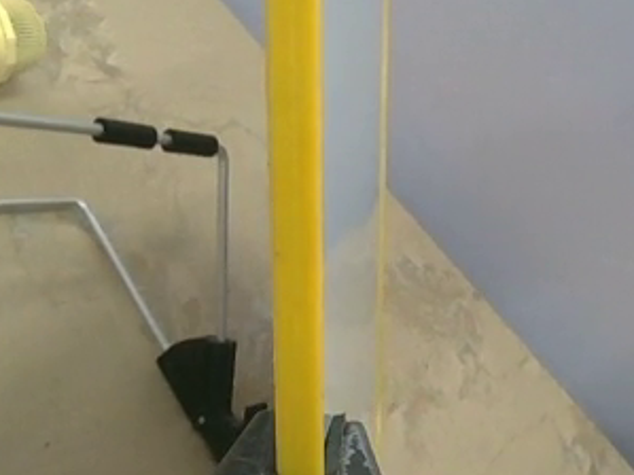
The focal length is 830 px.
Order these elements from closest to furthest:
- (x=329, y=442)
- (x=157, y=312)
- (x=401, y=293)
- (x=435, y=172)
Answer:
(x=329, y=442) → (x=157, y=312) → (x=401, y=293) → (x=435, y=172)

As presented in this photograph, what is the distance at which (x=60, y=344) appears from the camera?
1.259ft

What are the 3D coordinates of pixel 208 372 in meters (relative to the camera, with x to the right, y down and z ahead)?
(-0.051, 0.064, 0.391)

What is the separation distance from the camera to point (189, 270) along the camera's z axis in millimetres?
470

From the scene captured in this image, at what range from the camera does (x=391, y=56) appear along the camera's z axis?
698 millimetres

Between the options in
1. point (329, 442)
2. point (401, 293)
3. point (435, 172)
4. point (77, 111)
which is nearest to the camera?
point (329, 442)

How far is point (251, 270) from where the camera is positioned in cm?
50.3

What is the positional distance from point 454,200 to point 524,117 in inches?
3.59

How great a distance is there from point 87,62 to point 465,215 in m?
0.327

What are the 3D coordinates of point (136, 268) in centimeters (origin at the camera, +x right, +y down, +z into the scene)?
(-9.5, 1.7, 44.4)

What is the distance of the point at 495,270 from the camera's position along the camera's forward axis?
27.53 inches

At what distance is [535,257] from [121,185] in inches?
14.01

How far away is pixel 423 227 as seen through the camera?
0.718 m

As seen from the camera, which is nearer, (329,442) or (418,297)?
(329,442)

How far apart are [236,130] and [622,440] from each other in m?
0.414

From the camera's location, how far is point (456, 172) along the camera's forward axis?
2.271 ft

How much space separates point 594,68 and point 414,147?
159 millimetres

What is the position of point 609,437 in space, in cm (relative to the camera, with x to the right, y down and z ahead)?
(25.3, 17.3, 69.1)

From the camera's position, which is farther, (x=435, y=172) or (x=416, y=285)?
(x=435, y=172)

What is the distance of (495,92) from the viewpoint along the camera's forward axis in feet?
2.162

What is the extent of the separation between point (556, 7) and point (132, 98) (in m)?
0.318

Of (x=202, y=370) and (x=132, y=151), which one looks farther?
(x=132, y=151)

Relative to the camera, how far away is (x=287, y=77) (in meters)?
0.096
